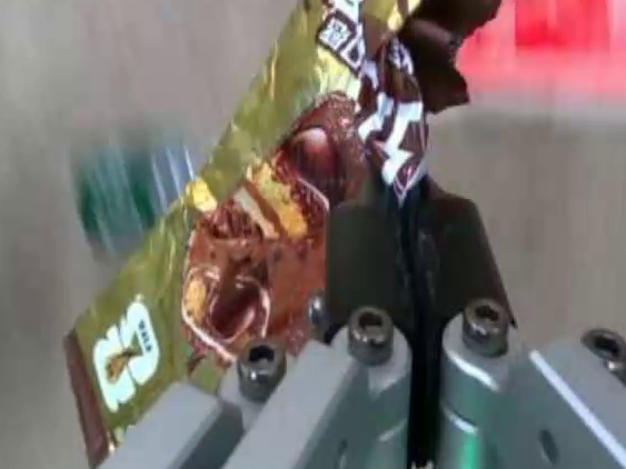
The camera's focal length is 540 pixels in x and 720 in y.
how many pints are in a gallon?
8 pints
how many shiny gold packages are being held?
there's one gold package in the gripper.
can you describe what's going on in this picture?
a gripper with grey fingers and dark tips is pinching a shiny gold and brown snack package with pictures of chocolatey food on it. the background is blurry, with a greenish object on the left and something bright red at the top right, over a greyish-brown surface.
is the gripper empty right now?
no, it's holding a shiny package.
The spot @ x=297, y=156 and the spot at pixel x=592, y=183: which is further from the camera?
the spot at pixel x=592, y=183
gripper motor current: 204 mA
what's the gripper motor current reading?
the gripper motor current is 204 mA.
